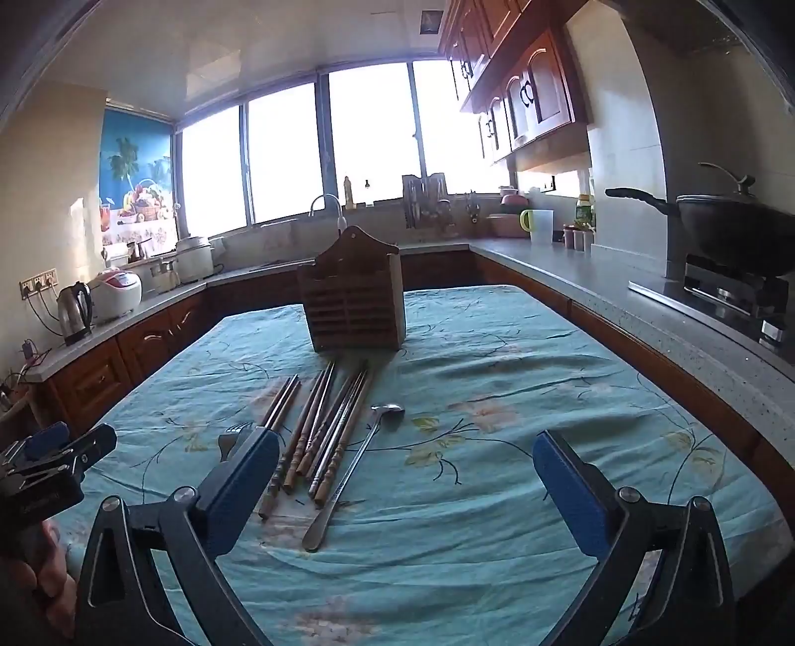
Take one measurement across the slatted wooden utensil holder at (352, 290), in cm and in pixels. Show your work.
Physical size ~ 17.8 cm
Edge pixels: (346, 229), (355, 348)
Size in pixels = sqrt((355 - 346)**2 + (348 - 229)**2) = 119 px
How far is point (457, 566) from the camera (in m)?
0.139
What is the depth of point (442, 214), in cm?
162.3
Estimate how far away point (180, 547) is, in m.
0.040
